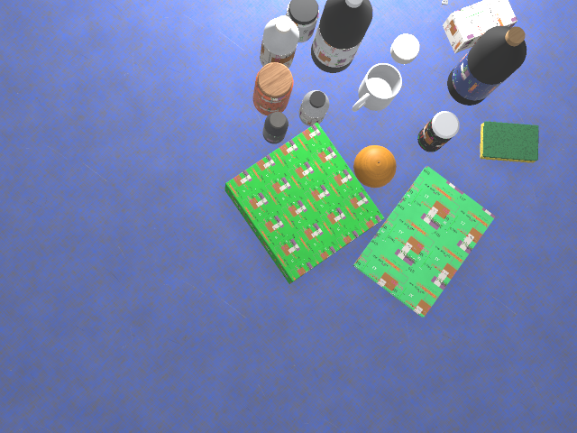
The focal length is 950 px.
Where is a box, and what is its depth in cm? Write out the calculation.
Location: (303, 203)
Endpoints: (270, 153), (336, 251)
Apparent size = √((336 − 270)² + (251 − 153)²) = 118 px
Actual size ≈ 22.3 cm
Depth = focal length × actual size ÷ apparent size = 950 × 22.3 ÷ 118 = 179.5 cm
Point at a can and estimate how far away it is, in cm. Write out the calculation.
Location: (438, 131)
Endpoints: (428, 122), (448, 141)
Apparent size = √((448 − 428)² + (141 − 122)²) = 28 px
Actual size ≈ 5.1 cm
Depth = focal length × actual size ÷ apparent size = 950 × 5.1 ÷ 28 = 173.0 cm
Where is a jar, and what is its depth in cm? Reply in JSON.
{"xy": [304, 17], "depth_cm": 180.1}
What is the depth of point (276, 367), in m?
1.826
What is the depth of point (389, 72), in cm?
186.4
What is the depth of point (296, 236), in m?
1.777
